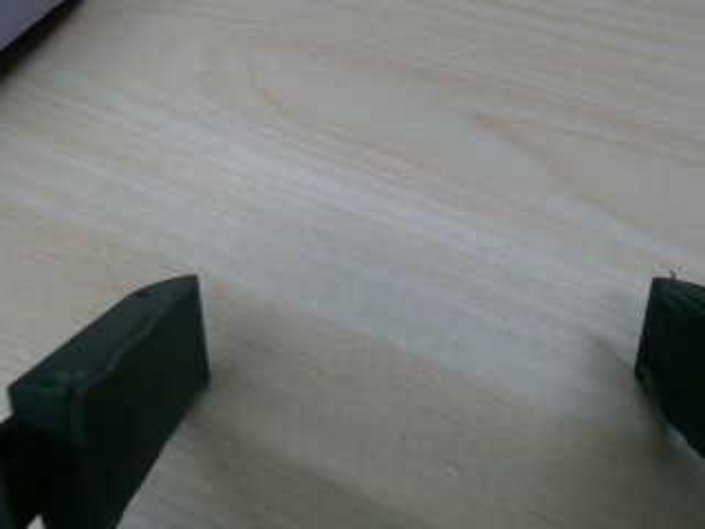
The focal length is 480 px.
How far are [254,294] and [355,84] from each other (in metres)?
0.07

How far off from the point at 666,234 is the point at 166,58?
0.15 m

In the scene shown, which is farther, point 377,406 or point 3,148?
point 3,148

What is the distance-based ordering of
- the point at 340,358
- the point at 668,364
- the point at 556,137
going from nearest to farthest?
the point at 668,364, the point at 340,358, the point at 556,137

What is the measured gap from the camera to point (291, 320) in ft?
0.35

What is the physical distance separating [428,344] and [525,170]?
0.06 meters

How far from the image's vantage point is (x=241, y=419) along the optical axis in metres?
0.10

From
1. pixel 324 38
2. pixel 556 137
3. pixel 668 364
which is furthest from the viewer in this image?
pixel 324 38

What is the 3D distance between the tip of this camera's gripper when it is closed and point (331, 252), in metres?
0.02

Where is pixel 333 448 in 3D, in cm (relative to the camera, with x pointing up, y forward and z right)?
(-3.6, 9.3, -0.3)

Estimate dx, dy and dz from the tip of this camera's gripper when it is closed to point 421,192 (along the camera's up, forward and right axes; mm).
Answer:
(25, 9, 3)

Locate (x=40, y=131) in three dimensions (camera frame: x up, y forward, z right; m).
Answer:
(0.037, 0.136, -0.086)

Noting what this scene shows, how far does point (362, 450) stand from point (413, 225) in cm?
5.3

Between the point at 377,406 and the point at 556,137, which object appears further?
the point at 556,137

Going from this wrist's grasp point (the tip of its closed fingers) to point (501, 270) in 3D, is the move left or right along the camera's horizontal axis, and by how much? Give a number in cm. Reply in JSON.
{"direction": "right", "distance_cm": 2.0}

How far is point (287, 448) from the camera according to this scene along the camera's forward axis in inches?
3.68

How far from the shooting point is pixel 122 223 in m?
0.12

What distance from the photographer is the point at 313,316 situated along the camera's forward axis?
0.349ft

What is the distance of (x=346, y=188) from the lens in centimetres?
12.2

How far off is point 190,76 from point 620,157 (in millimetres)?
124

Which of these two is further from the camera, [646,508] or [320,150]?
[320,150]

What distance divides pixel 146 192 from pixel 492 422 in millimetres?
99

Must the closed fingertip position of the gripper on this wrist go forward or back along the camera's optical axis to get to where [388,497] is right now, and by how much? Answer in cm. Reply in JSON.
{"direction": "back", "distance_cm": 2.3}

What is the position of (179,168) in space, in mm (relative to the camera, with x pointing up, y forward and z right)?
(25, 128, -45)

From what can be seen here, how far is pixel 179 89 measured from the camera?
0.14 metres

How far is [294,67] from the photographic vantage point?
0.474 feet

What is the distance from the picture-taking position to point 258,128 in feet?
0.44
